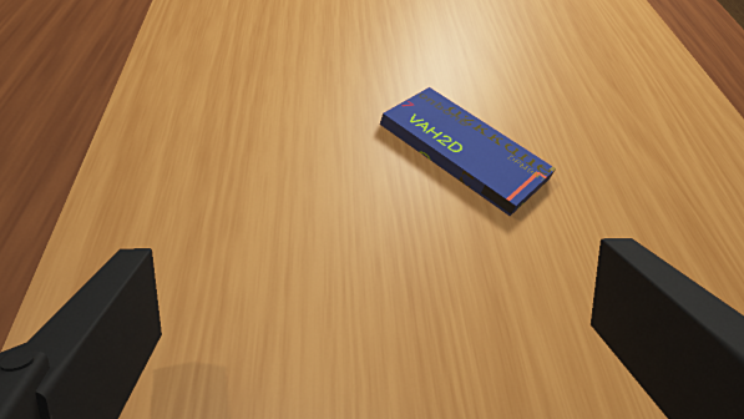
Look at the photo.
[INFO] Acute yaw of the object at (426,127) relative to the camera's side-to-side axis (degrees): 40
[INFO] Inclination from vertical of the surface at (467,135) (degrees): 90
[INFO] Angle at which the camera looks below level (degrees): 45
